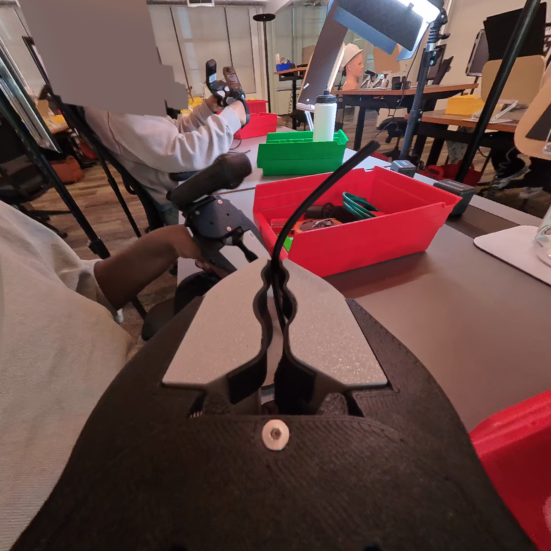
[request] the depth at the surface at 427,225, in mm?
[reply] 376 mm
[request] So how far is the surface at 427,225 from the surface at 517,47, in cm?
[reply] 141.8 cm
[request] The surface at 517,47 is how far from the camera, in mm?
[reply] 1034 mm
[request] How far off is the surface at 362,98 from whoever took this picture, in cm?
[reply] 247.0 cm
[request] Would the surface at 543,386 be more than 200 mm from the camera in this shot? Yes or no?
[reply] yes
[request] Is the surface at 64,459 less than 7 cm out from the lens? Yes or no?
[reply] no
